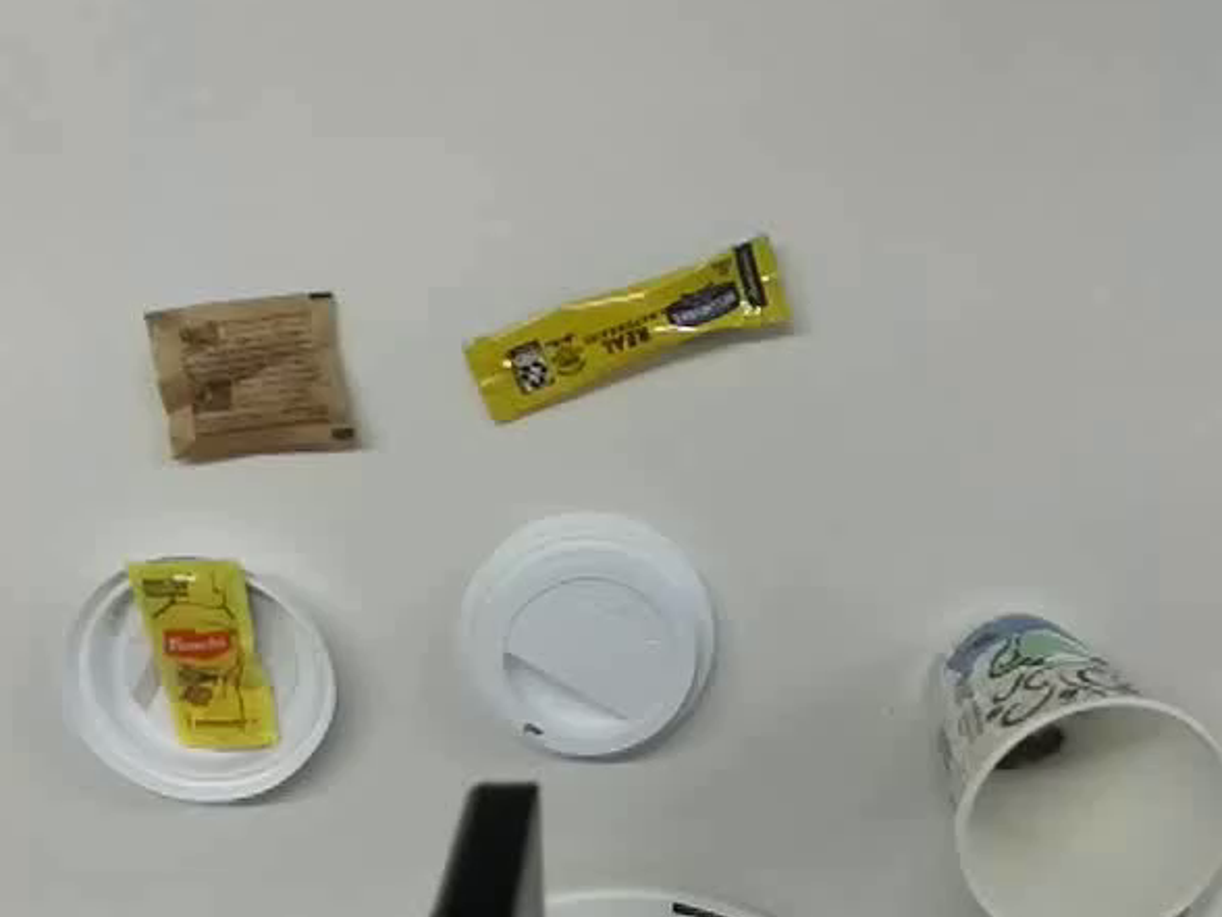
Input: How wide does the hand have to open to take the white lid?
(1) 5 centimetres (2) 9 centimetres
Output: (2) 9 centimetres
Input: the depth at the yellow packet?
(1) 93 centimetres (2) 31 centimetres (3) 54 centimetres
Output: (3) 54 centimetres
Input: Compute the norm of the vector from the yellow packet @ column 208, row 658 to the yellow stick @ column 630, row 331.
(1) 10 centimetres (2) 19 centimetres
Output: (2) 19 centimetres
